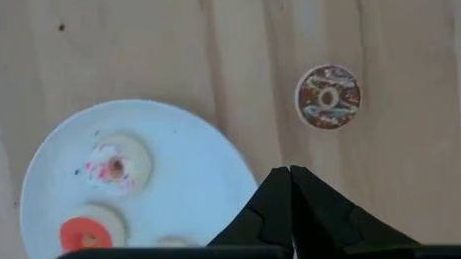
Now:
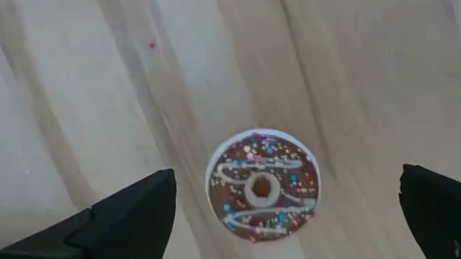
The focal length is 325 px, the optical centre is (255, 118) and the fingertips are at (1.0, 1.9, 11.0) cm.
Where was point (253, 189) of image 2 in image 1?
[322, 97]
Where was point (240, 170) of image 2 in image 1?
[320, 82]
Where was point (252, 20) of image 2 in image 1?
[340, 4]
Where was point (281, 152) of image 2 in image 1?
[344, 76]
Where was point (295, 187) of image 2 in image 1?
[348, 98]
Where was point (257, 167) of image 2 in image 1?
[330, 82]
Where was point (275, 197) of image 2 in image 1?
[335, 103]
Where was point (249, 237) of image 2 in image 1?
[316, 122]
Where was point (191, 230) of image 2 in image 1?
[274, 110]
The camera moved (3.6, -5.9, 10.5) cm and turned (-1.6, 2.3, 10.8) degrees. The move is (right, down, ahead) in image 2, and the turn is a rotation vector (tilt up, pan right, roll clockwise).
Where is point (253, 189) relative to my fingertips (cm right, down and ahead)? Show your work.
Match in image 1: (322, 97)
Lens distortion: small
With the camera's turn undone = (322, 97) rotated by (1.6, -2.3, -10.8) degrees = (303, 77)
Parallax in y = 77 − 189 = -112 px
Pixels from centre = 77 − 118 = -41 px
Depth = (focal length × move down − pixels from centre × move ahead) / parallax = (325 × (-5.9) − (-41) × 10.5) / (-112) = (-1917.5 − (-430.5)) / (-112) = -1487 / (-112) = 13.3 cm
Right of the camera = (x − centre x) × depth / focal length = (253 − 255) × 13.3 / 325 = -0.1 cm
Down from the camera = (y − centre y) × depth / focal length = (189 − 118) × 13.3 / 325 = 2.9 cm
From the fingertips = (right, down, depth) − fingertips = (-0.1, 2.9, 13.3) − (1.0, 1.9, 11.0) = (-1.1, 1.0, 2.3) cm
Between the fingers? no
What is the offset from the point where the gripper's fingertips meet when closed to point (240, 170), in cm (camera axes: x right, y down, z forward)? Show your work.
Match in image 1: (320, 82)
Lens distortion: small
With the camera's turn undone = (320, 82) rotated by (1.6, -2.3, -10.8) degrees = (298, 63)
Parallax in y = 63 − 170 = -107 px
Pixels from centre = 63 − 118 = -55 px
Depth = (focal length × move down − pixels from centre × move ahead) / parallax = (325 × (-5.9) − (-55) × 10.5) / (-107) = (-1917.5 − (-577.5)) / (-107) = -1340 / (-107) = 12.5 cm
Right of the camera = (x − centre x) × depth / focal length = (240 − 255) × 12.5 / 325 = -0.6 cm
Down from the camera = (y − centre y) × depth / focal length = (170 − 118) × 12.5 / 325 = 2.0 cm
From the fingertips = (right, down, depth) − fingertips = (-0.6, 2.0, 12.5) − (1.0, 1.9, 11.0) = (-1.6, 0.1, 1.5) cm
Between the fingers? maybe
